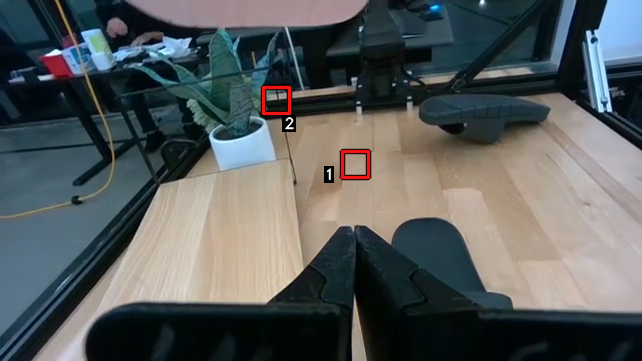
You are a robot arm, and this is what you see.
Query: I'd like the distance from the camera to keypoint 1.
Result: around 0.53 metres
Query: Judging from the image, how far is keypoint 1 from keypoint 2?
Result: around 0.36 metres
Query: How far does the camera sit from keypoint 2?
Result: around 0.80 metres
